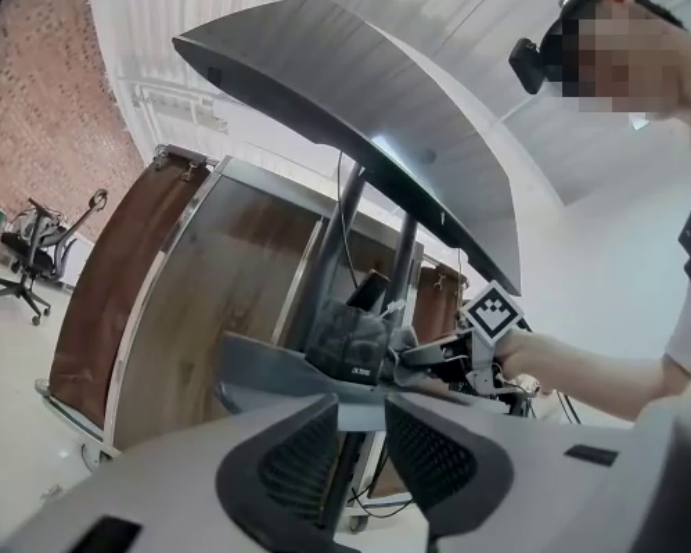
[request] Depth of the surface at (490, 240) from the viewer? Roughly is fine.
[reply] Around 67 cm
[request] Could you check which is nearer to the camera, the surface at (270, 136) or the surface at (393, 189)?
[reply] The surface at (393, 189)
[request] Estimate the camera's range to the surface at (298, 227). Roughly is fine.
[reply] Around 73 cm
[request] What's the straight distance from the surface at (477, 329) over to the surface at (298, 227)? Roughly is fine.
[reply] Around 65 cm
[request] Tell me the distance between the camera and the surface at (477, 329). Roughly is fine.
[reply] Around 24 cm
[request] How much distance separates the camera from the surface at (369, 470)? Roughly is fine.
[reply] Around 48 cm
